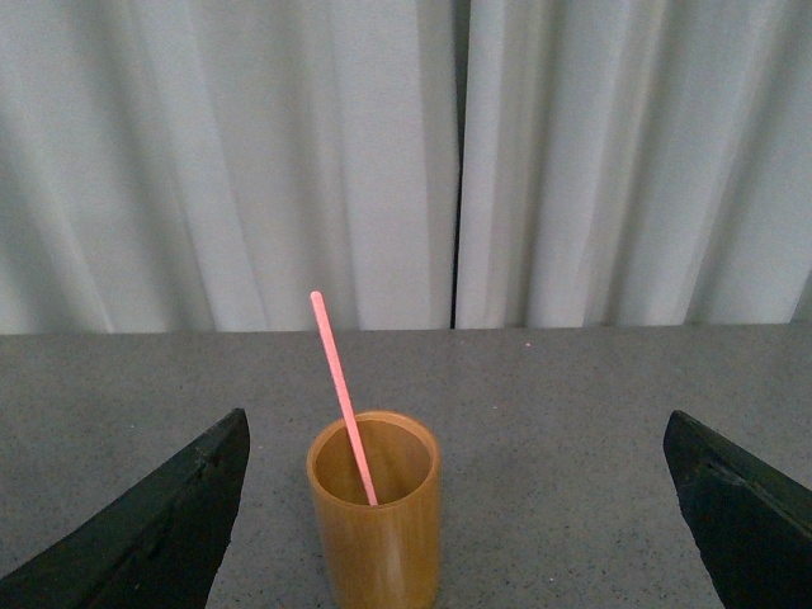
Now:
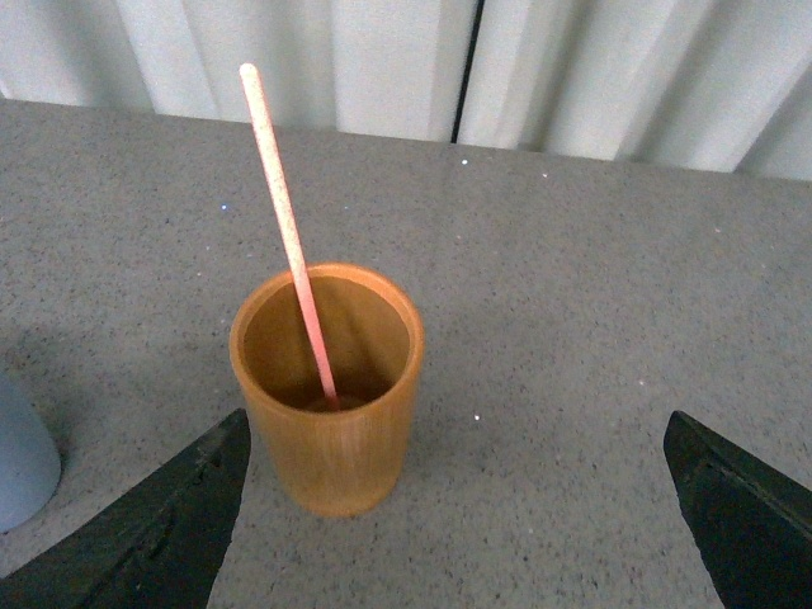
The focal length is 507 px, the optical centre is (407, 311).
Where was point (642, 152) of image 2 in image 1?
[604, 319]
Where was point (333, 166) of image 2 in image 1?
[359, 357]
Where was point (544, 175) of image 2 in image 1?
[528, 345]
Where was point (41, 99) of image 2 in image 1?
[134, 331]
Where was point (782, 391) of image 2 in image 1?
hidden
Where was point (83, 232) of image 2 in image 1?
[168, 425]
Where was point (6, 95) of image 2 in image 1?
[110, 330]
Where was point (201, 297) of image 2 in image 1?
[263, 465]
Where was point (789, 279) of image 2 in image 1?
[746, 402]
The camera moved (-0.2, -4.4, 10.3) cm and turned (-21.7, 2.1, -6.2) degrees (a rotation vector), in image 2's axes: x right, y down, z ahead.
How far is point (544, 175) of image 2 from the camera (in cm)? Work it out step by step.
In image 1: (528, 345)
Lens distortion: small
With the camera's turn undone = (528, 345) rotated by (21.7, -2.1, 6.2) degrees = (519, 161)
Parallax in x = 519 - 544 = -25 px
Pixels from centre = 519 - 407 = 112 px
Depth = (focal length · move right - pixels from centre · move ahead) / parallax = (507 · (-0.2) - 112 · 10.3) / (-25) = (-101.4 - 1153.6) / (-25) = -1255 / (-25) = 50.2 cm
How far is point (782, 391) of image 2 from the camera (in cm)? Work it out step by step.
In image 1: hidden, so can't triangulate
Estimated depth ≈ 36.3 cm
